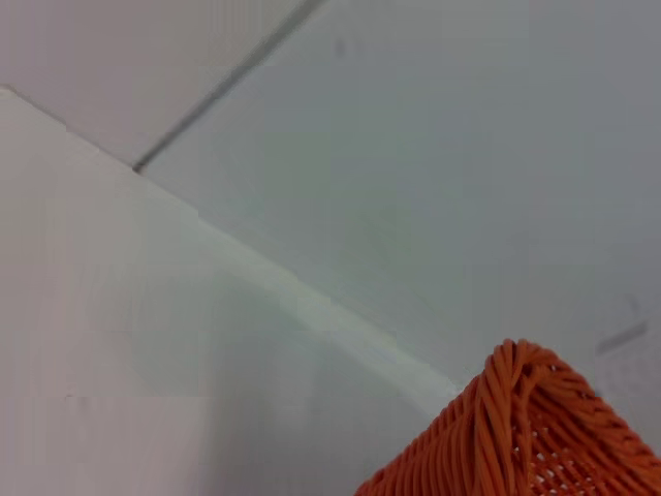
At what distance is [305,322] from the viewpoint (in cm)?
41.6

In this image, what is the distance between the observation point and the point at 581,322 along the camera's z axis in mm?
500

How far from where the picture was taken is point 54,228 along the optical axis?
11.43 inches

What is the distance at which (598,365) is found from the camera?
0.542 m

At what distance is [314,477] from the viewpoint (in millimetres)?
341

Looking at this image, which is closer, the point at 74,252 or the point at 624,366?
the point at 74,252

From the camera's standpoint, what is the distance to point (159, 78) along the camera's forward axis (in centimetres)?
32.2

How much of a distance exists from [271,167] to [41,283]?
0.147m

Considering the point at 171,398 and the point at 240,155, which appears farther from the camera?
the point at 240,155

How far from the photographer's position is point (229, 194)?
379mm

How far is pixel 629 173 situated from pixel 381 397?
218mm

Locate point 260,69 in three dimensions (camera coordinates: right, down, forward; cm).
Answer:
(-3.2, -9.3, 32.5)

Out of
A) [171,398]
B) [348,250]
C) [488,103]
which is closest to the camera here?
[171,398]

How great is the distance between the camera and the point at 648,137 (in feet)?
1.249

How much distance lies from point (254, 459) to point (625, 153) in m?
0.281

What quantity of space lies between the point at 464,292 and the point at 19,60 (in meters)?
0.319

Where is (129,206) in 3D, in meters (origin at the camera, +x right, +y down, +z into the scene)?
(-0.104, -0.024, 0.340)
